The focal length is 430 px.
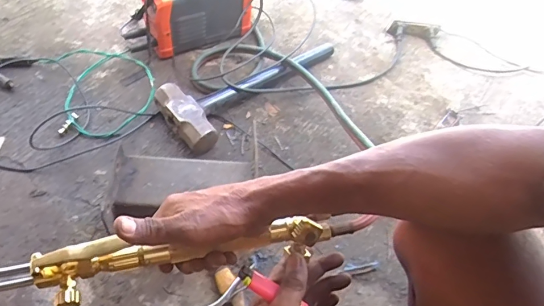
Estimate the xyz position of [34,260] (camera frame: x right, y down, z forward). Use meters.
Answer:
(-0.211, 0.095, 0.366)

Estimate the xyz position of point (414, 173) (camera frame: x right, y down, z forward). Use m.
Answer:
(0.110, 0.015, 0.354)

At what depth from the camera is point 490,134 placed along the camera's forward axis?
344mm

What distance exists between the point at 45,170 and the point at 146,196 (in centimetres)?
26.5

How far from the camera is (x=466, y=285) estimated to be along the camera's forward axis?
37.7cm

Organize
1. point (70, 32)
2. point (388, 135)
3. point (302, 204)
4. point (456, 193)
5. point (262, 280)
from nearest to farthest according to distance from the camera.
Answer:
1. point (456, 193)
2. point (302, 204)
3. point (262, 280)
4. point (388, 135)
5. point (70, 32)

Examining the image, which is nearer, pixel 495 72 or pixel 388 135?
pixel 388 135

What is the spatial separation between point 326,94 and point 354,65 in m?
0.23

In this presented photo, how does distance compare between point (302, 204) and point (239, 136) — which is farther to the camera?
point (239, 136)

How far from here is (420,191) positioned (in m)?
0.35

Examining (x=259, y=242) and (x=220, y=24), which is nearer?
(x=259, y=242)

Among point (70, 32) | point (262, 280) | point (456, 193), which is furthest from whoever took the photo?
point (70, 32)

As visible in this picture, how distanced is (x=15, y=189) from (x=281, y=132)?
1.737 feet

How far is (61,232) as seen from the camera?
2.379 feet

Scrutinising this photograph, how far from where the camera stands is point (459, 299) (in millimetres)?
382

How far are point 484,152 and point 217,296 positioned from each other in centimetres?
47.6

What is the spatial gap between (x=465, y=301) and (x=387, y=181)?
0.12m

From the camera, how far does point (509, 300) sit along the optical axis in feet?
1.21

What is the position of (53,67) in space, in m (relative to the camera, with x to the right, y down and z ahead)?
(-0.501, -0.196, 0.923)

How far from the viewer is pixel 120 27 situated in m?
1.01

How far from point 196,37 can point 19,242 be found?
1.861 ft

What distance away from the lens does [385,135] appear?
0.90 metres

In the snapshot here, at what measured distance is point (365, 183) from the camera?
0.37 meters
